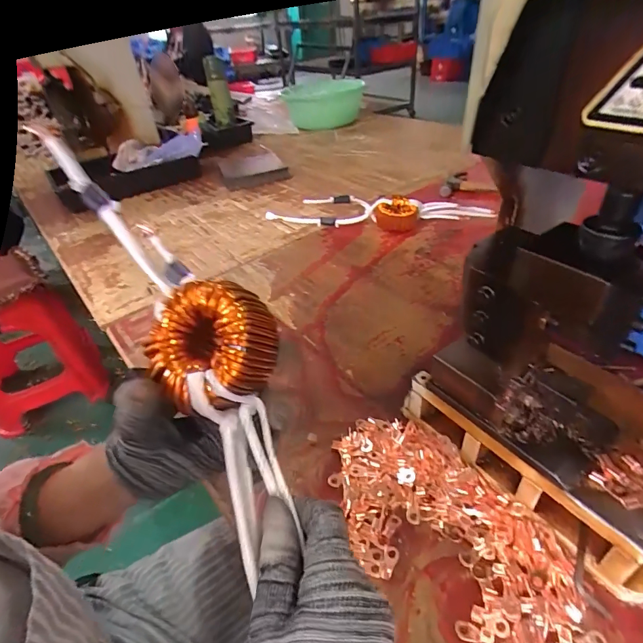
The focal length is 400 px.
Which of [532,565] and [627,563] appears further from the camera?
[532,565]

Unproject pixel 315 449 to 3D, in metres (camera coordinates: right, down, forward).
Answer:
(-0.006, 0.129, 0.407)

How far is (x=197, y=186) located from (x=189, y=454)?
918mm

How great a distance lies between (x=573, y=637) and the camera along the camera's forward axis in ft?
0.904

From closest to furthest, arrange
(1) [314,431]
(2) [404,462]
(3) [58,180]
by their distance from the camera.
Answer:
1. (2) [404,462]
2. (1) [314,431]
3. (3) [58,180]

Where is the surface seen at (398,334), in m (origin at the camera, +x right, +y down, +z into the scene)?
(0.103, 0.018, 0.536)

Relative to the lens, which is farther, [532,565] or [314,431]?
[314,431]

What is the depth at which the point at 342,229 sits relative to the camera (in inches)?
31.03

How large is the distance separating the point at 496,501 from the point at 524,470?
0.146ft

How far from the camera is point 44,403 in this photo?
131.4cm

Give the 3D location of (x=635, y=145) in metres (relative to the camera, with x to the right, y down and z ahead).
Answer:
(0.149, -0.083, 0.191)

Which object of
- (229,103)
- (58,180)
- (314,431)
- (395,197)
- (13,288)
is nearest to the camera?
(314,431)

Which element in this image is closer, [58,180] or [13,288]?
[58,180]

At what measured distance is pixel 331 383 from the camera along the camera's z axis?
47.9cm

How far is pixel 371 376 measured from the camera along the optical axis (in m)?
0.480

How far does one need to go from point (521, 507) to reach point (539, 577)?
2.04 inches

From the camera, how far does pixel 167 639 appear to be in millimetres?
380

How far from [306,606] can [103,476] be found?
20.0 cm

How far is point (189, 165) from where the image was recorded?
41.89 inches

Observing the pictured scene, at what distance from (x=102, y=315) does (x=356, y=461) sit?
461 millimetres

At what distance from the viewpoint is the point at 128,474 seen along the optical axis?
0.933 ft

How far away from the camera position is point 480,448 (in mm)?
365

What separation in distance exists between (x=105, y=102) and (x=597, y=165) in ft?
4.212
